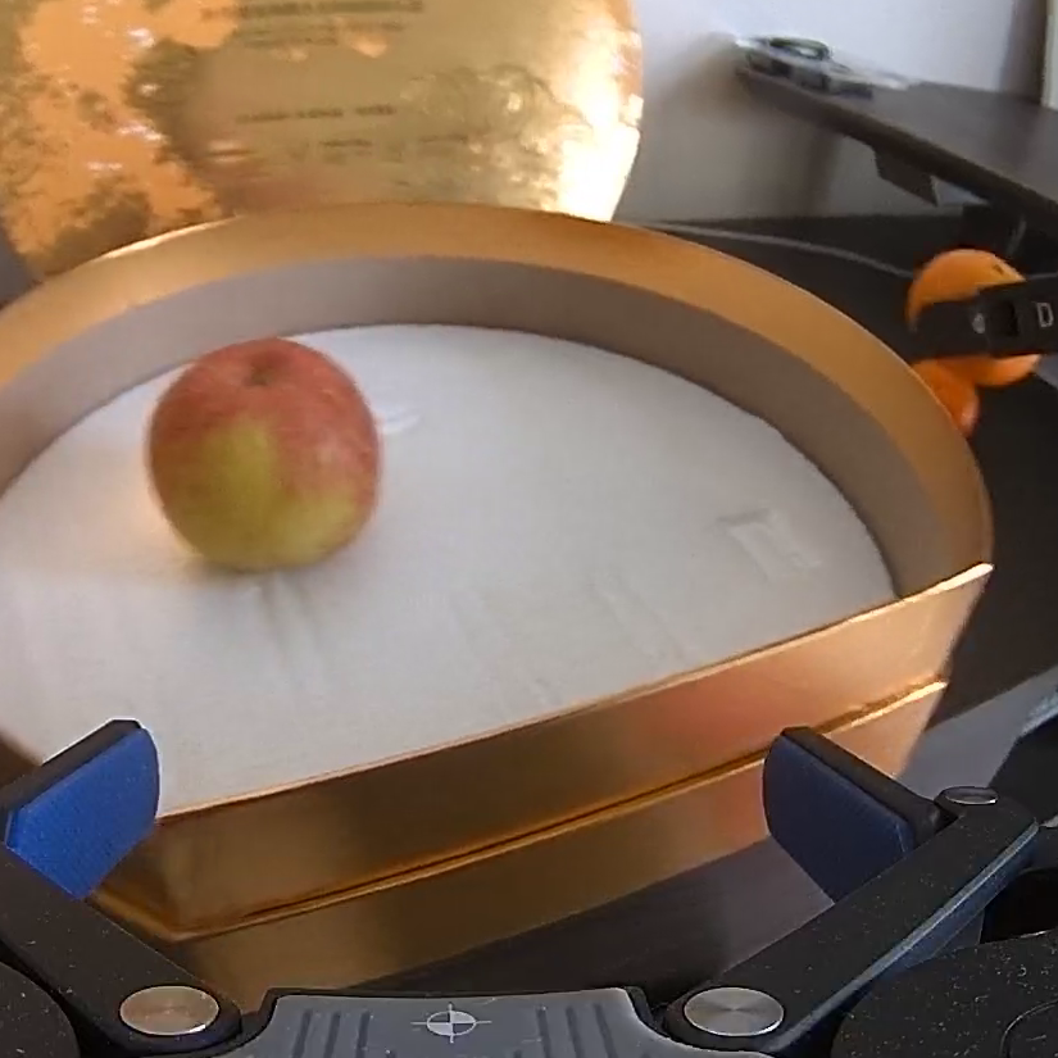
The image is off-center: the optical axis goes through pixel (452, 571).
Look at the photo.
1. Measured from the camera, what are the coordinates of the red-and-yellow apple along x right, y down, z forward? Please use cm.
(-6.0, -1.9, 28.5)
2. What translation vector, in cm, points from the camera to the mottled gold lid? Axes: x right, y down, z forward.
(-7.8, -24.4, 43.1)
